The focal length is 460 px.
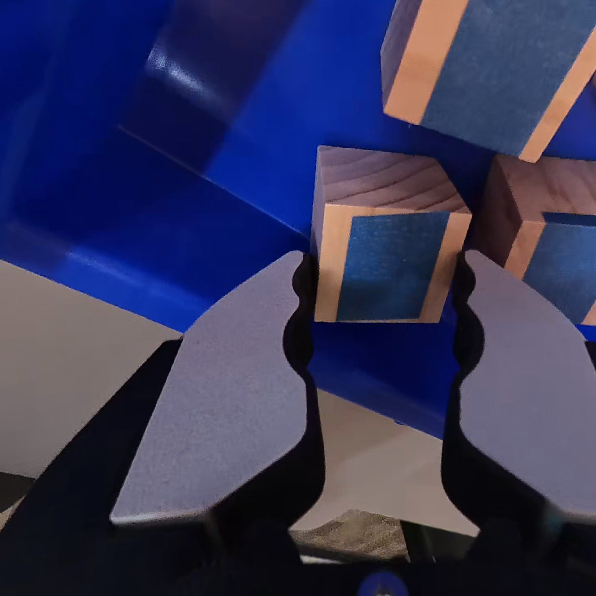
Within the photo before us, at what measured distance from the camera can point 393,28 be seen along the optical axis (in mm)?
104

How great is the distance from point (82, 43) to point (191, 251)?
0.058 meters

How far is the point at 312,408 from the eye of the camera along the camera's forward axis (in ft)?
0.261

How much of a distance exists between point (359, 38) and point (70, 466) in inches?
4.57

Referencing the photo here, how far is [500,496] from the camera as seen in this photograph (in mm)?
64

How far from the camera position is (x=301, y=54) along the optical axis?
0.412 ft

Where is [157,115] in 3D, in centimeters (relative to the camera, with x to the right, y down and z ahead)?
(-4.0, -5.6, 14.5)

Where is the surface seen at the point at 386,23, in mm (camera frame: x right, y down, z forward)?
(24, -73, 116)

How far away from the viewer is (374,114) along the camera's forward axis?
13.4 centimetres

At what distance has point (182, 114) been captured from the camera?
143 mm

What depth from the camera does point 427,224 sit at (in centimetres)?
11.5

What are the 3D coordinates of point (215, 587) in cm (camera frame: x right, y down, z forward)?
(-0.8, 3.2, 5.5)

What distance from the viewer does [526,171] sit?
12.4 cm

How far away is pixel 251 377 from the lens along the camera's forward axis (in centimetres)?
8.8
